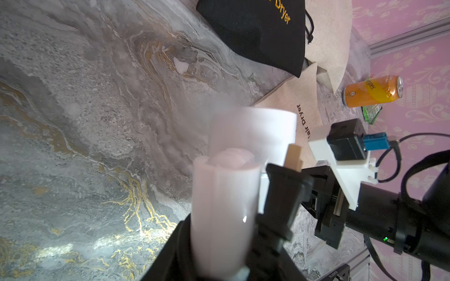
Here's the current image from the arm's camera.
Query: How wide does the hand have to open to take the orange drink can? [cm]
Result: 7
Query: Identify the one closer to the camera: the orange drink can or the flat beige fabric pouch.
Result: flat beige fabric pouch
